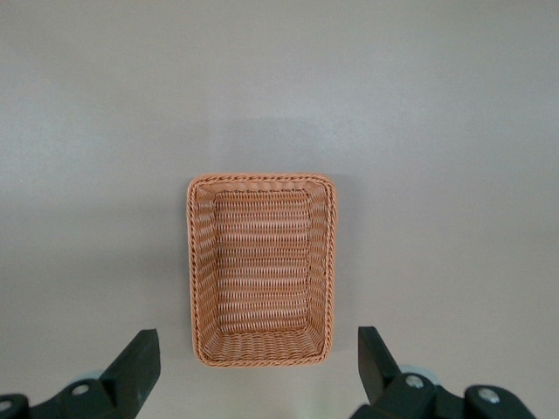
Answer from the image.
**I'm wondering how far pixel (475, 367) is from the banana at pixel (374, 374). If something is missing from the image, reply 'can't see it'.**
can't see it

**Find the basket and give the pixel. If something is missing from the image, reply 'can't see it'.**
(260, 181)

